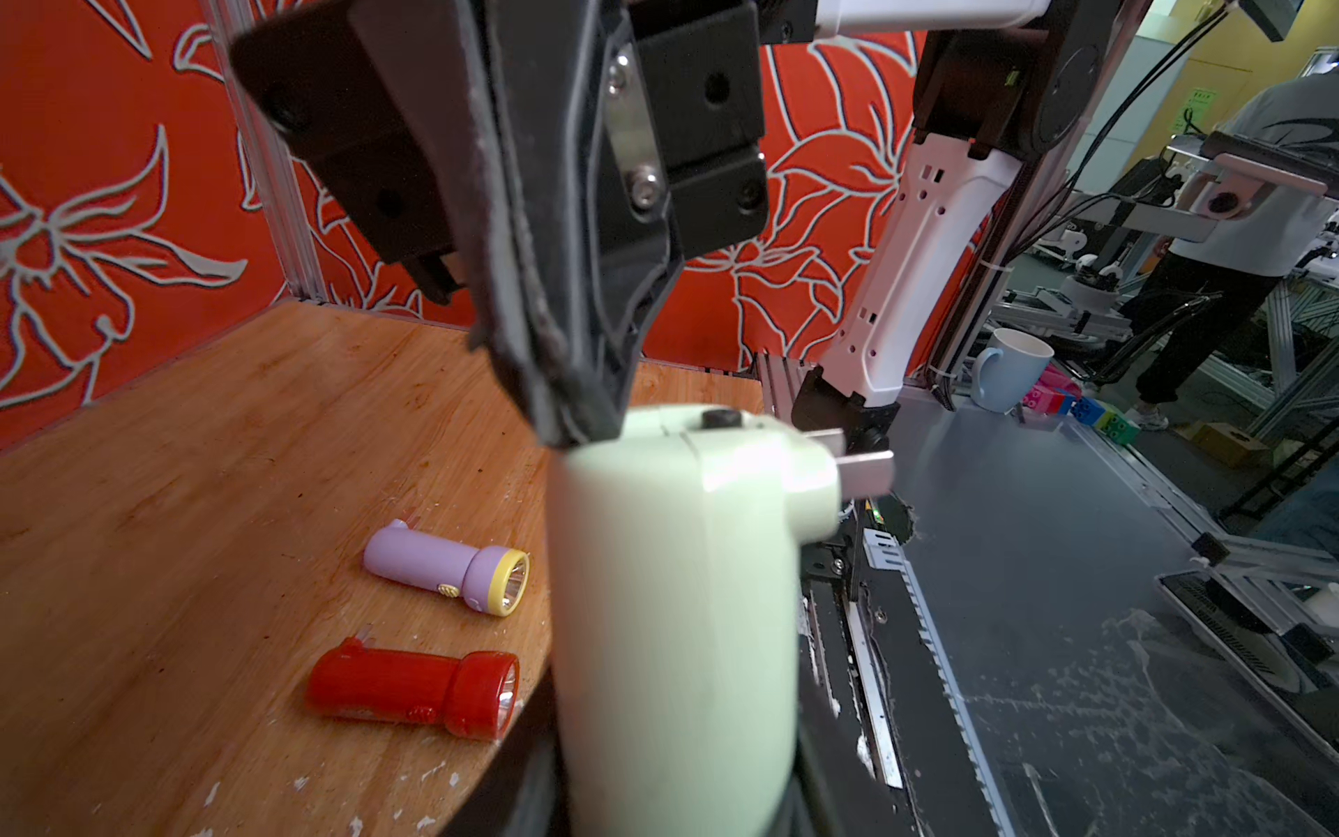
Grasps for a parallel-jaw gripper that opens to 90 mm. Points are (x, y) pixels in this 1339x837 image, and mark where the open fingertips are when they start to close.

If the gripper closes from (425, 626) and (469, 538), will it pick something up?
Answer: Yes

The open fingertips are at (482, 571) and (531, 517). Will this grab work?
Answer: No

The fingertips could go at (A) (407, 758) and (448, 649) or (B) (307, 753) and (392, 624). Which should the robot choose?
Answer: A

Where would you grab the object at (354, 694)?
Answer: [[345, 751], [486, 649]]

